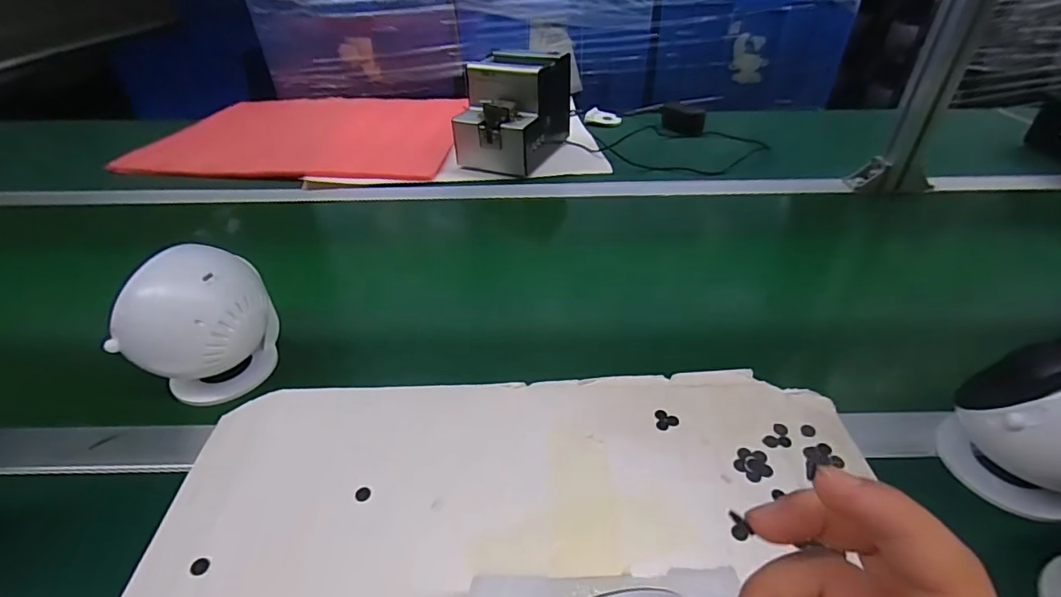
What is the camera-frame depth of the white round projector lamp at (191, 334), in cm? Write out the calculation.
Edges: (109, 324), (280, 324)
Real size across the view ≈ 14.2 cm
Size in pixels = 280 - 109 = 171 px
Focal length ≈ 500 px
Depth = focal length × real size / size in pixels = 500 × 14.2 / 171 = 41.5 cm
